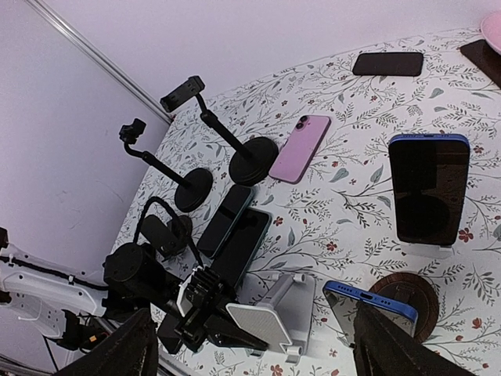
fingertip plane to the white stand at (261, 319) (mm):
110
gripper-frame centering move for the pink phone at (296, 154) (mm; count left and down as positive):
[-80, 61]
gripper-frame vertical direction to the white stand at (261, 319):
down
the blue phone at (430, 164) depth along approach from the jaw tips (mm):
112
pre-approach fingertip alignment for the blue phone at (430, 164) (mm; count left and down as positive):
[-146, -25]
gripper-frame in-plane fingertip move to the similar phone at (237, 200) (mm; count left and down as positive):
[25, 142]
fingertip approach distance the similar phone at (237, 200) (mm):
366
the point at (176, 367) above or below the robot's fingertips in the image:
below
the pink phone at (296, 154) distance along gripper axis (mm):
383
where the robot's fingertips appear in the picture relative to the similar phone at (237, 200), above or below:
below
